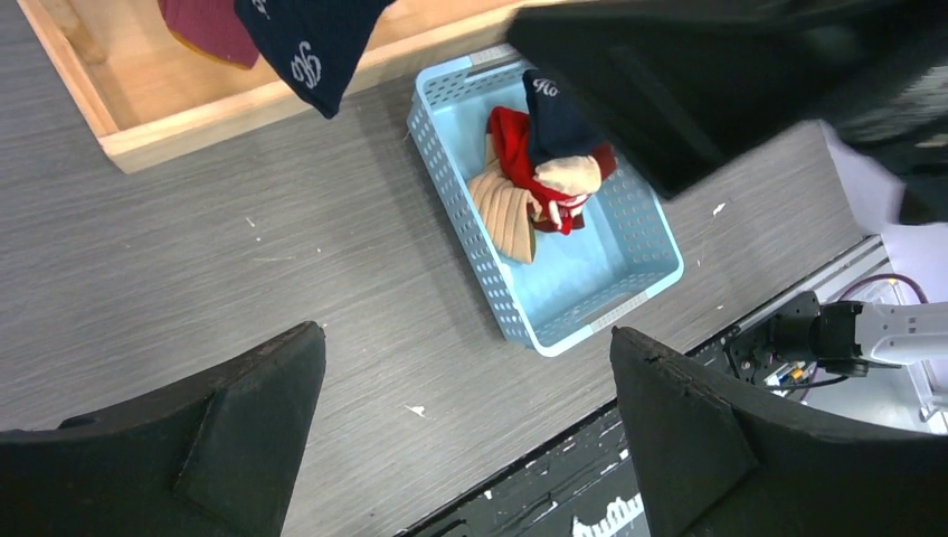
- Does the end effector need a leftward or rightward shift to align with the navy sock at (x=563, y=137)?
(A) left
(B) right
- B
- gripper pushed 0.6 metres where it points... still short of the navy sock at (x=563, y=137)?
(A) No
(B) Yes
- A
